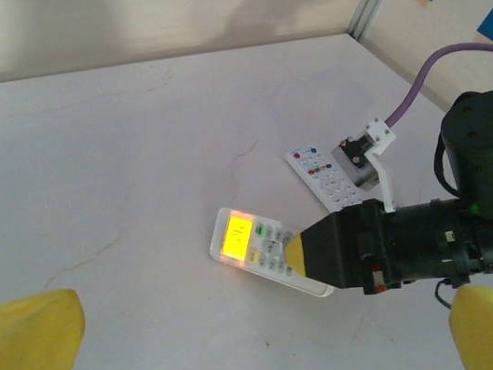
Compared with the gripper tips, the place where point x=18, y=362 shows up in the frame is lower.
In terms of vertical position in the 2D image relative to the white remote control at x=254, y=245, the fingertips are further down.
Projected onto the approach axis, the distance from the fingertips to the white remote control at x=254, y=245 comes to 0.213 meters.
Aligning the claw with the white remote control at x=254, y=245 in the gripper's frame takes 0.008 meters to the left and 0.143 meters down.
